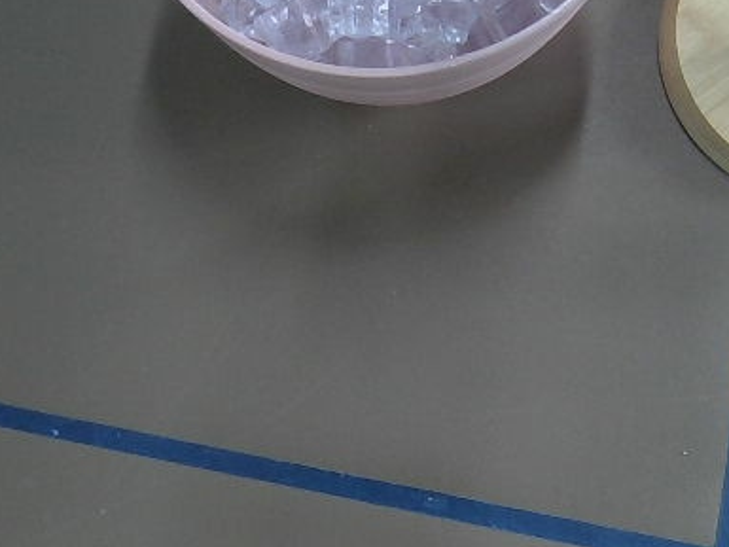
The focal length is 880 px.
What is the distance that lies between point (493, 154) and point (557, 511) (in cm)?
16.0

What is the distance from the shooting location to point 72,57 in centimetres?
42.9

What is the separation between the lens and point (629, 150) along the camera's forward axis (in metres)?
0.391

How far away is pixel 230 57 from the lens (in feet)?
1.383

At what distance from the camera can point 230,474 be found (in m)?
0.373

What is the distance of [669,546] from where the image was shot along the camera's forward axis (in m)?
0.349

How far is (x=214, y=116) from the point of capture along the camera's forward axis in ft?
1.359

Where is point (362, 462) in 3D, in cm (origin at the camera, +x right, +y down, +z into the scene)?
(-0.1, 8.1, 36.9)

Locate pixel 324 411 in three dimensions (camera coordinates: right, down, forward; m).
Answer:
(-0.017, 0.060, 0.376)

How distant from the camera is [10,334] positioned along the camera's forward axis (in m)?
0.398

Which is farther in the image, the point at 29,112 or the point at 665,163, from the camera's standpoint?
the point at 29,112

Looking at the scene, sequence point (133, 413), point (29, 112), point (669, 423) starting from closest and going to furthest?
point (669, 423) → point (133, 413) → point (29, 112)

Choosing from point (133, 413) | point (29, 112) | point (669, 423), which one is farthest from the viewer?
point (29, 112)

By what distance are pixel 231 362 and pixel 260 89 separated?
0.421ft

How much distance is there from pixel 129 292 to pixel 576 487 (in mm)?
213

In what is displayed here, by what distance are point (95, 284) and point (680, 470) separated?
10.52 inches

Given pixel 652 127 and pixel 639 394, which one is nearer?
pixel 639 394

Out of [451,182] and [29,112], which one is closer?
[451,182]

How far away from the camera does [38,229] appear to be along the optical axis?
409 mm

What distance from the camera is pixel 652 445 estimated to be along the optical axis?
0.359 metres

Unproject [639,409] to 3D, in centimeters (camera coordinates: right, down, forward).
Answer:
(11.6, 5.8, 36.3)

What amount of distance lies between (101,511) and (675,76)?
12.40 inches
